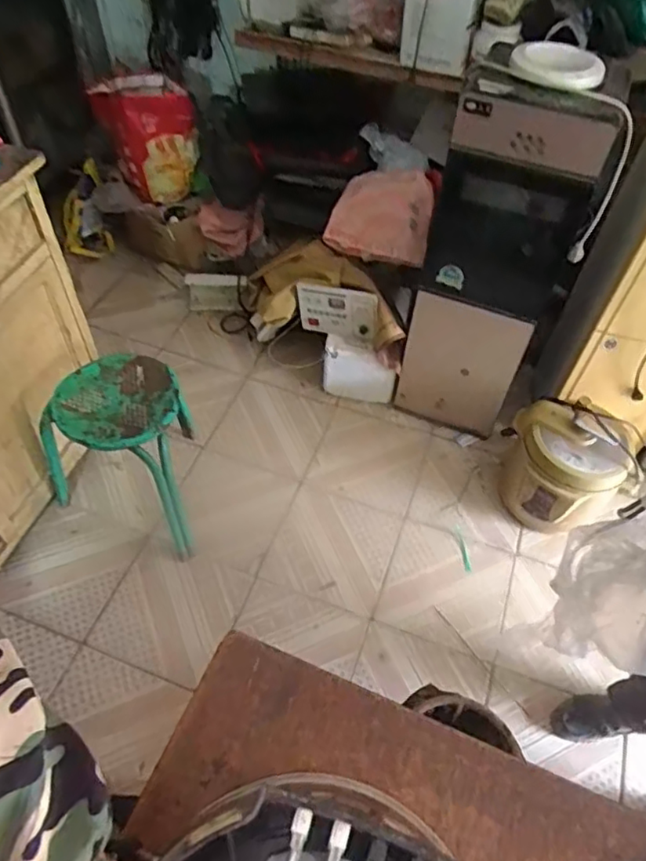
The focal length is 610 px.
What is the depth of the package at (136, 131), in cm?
151.1
